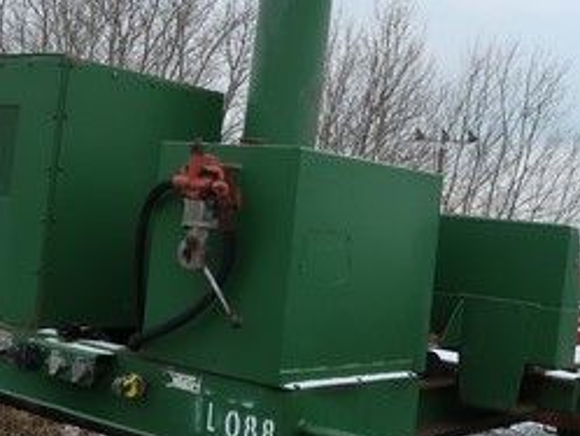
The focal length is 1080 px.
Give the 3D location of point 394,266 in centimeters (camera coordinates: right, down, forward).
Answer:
(36, 17, 374)

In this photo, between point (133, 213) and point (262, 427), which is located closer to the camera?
point (262, 427)

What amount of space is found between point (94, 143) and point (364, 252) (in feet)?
3.48

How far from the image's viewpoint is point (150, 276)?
372 centimetres

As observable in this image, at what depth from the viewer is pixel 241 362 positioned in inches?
135

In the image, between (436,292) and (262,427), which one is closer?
(262,427)

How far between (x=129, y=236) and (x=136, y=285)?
10.2 inches

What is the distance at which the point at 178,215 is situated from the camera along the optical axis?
3.62 meters

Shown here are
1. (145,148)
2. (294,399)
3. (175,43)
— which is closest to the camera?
(294,399)

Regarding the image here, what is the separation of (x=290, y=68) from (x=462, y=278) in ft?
3.77

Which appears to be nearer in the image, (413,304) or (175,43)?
(413,304)

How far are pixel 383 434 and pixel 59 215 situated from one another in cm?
137

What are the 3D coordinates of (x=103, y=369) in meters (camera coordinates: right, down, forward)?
(-0.65, 0.53, 3.81)

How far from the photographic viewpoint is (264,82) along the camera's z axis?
3.94m

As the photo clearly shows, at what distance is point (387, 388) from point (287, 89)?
3.68 ft

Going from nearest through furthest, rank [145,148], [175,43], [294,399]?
[294,399] < [145,148] < [175,43]

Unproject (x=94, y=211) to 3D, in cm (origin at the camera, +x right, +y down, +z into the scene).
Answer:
(-71, -3, 395)

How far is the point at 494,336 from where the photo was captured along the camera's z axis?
171 inches

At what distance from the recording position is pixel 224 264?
3419 mm

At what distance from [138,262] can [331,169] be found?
2.79ft

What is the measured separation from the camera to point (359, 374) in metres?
3.67

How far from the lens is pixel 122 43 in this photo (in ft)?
54.6

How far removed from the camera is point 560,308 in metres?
4.18
